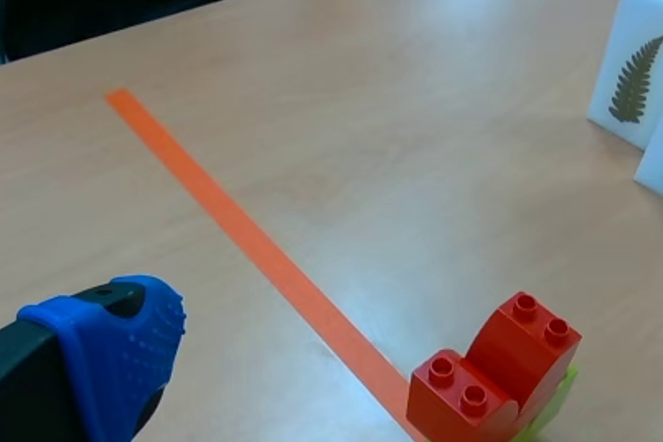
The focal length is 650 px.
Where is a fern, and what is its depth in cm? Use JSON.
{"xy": [632, 84], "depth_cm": 46.5}
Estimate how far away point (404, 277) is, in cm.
38.7
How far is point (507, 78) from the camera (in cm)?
52.7
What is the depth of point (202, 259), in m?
0.392
